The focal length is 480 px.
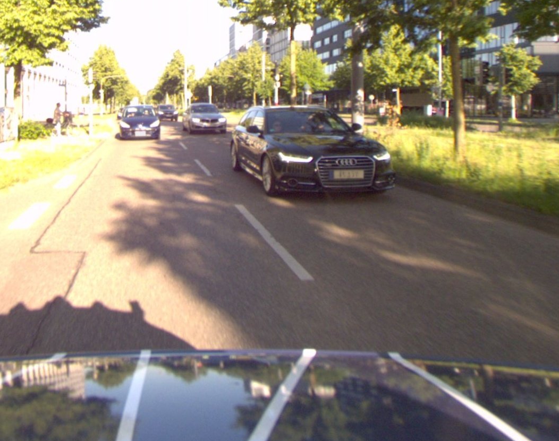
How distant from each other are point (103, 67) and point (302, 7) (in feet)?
184

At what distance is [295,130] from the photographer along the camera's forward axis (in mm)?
10567

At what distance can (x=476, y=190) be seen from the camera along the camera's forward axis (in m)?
7.95

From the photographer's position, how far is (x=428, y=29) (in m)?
10.2

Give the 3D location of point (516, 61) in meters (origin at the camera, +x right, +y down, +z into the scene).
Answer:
(17.62, -12.59, 42.06)

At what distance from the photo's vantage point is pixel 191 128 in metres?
23.6

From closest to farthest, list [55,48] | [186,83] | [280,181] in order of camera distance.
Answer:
[280,181] → [55,48] → [186,83]

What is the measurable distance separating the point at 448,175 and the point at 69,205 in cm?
654

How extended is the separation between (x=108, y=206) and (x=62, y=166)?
14.3 feet

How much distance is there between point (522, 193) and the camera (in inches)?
286

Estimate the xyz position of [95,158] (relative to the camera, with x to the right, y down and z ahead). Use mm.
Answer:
(-5559, -1702, 13864)

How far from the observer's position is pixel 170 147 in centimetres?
1714

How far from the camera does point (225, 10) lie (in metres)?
18.9

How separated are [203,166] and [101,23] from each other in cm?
1186

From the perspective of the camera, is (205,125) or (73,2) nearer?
(73,2)

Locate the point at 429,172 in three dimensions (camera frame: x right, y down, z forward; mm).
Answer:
(2462, -908, 9559)

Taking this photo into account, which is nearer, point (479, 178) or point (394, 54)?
point (479, 178)

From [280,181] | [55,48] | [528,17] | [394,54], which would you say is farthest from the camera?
[394,54]

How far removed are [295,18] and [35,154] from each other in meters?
10.2

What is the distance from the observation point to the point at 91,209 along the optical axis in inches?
290

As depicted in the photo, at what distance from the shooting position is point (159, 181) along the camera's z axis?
9847mm

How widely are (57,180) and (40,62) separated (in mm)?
6721

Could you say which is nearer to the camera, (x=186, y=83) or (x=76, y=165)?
(x=76, y=165)
